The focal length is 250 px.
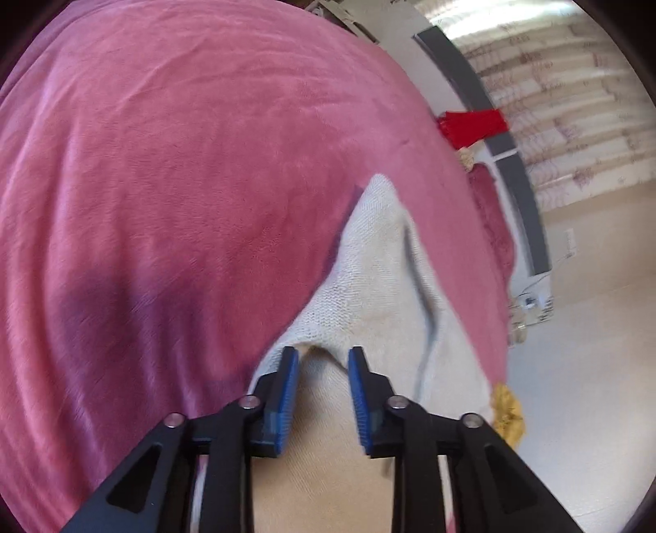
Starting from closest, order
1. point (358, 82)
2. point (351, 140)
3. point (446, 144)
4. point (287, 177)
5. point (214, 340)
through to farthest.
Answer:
point (214, 340), point (287, 177), point (351, 140), point (358, 82), point (446, 144)

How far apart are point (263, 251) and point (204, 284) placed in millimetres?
43

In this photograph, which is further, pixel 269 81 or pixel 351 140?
pixel 351 140

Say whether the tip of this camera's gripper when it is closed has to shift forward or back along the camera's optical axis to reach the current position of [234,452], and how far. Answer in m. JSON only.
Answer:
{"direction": "back", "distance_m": 0.079}

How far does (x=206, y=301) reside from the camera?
0.118 m

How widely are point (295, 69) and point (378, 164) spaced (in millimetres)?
166

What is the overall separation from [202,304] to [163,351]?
3.1cm

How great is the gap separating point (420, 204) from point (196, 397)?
1.233ft

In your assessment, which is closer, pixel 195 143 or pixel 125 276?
pixel 125 276

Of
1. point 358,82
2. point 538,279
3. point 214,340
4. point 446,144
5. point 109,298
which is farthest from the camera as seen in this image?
point 538,279

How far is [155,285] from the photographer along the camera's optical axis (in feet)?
0.330

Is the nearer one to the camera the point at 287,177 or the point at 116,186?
the point at 116,186

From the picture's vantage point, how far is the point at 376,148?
30.2 cm

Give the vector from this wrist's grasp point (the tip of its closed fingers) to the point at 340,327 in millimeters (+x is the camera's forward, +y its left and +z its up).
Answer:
(19, -11, 8)

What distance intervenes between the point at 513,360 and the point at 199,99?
90.53 inches

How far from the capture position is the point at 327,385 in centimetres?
14.6

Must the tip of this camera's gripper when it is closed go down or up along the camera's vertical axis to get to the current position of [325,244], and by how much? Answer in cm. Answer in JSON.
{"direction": "up", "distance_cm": 6.3}

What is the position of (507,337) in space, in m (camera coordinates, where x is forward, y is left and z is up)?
(0.888, -0.826, -0.239)

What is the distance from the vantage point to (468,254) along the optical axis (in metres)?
0.538

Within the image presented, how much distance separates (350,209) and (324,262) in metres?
0.069

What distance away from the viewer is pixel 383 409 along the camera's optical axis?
74 mm

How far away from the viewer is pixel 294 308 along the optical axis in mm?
155

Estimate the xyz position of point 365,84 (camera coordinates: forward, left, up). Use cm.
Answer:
(38.4, -8.6, 40.1)

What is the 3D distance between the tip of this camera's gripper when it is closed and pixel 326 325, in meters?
0.018

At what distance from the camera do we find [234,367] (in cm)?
11.9

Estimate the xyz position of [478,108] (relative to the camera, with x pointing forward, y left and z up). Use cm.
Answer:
(106.3, -98.0, 110.1)

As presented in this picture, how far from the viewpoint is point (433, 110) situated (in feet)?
3.996
